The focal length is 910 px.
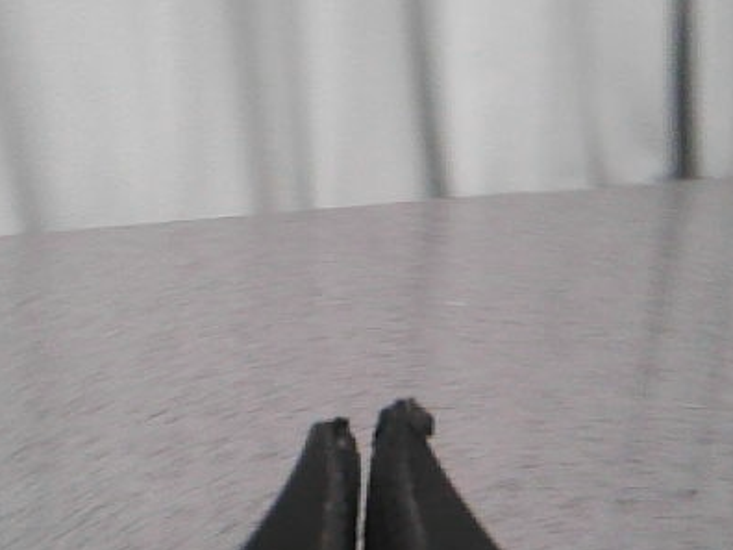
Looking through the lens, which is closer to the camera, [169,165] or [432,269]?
[432,269]

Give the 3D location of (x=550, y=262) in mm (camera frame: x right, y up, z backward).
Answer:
(117, 8, -581)

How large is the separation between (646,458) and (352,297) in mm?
200

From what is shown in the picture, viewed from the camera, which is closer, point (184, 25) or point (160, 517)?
point (160, 517)

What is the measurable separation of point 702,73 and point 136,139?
0.480 metres

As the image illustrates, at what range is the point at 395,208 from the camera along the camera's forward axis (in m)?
0.680

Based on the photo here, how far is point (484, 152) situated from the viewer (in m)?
0.711

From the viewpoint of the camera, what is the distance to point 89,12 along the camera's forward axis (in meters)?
0.585

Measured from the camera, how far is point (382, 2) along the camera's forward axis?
641 mm

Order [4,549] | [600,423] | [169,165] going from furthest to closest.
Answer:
[169,165] → [600,423] → [4,549]

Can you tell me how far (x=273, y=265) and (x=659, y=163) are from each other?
1.372 feet

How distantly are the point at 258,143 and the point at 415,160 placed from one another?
0.125 m

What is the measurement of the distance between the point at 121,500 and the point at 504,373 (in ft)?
0.620

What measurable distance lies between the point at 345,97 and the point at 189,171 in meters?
0.123

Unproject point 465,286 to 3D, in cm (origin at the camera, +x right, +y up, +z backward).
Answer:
(5.9, -0.7, -54.4)

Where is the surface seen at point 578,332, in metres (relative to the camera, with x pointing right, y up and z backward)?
(0.113, -0.030, -0.488)

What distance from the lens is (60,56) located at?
596mm

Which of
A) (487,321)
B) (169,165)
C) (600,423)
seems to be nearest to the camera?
(600,423)

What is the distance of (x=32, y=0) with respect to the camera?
1.913 feet

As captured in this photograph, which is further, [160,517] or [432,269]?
[432,269]

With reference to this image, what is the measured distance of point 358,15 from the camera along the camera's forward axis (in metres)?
0.632

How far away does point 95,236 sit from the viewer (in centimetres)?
61.0

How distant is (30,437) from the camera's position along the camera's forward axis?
1.251 feet
